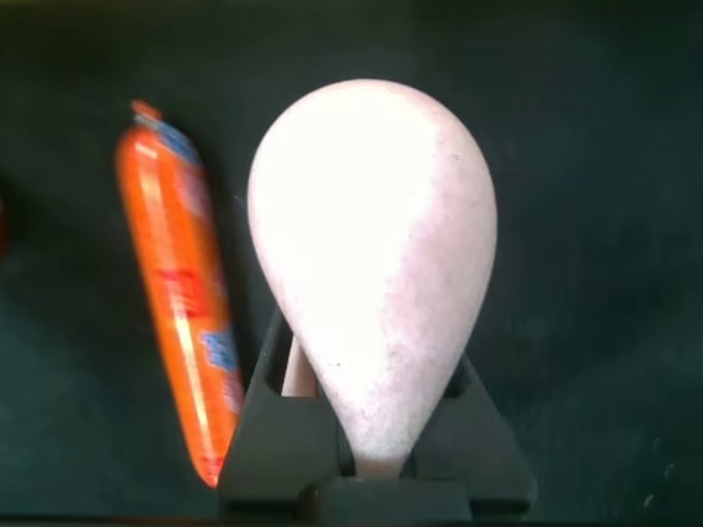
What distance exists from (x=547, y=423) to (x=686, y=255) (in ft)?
0.322

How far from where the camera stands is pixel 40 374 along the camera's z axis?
21.2cm

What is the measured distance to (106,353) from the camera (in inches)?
8.30

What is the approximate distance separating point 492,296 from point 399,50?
0.110 metres

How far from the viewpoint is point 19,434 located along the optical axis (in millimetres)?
223

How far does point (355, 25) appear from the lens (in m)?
0.177

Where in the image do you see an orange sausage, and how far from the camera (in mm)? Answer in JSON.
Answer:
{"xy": [176, 293], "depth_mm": 179}

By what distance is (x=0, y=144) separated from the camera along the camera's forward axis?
0.586 ft

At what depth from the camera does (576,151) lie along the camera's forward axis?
0.197m

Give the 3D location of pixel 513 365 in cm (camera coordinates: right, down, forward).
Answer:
(7.5, 4.8, 22.8)

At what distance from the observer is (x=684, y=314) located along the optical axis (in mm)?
226

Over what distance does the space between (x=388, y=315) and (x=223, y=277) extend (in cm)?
14.3

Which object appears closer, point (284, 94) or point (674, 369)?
point (284, 94)

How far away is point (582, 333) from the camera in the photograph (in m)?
0.225

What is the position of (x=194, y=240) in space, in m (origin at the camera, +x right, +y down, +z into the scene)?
(-0.060, -0.009, 0.177)

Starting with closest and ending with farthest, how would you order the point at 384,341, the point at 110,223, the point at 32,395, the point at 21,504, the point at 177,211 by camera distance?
the point at 384,341, the point at 177,211, the point at 110,223, the point at 32,395, the point at 21,504

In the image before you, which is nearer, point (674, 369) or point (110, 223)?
point (110, 223)

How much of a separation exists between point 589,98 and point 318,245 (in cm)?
16.1
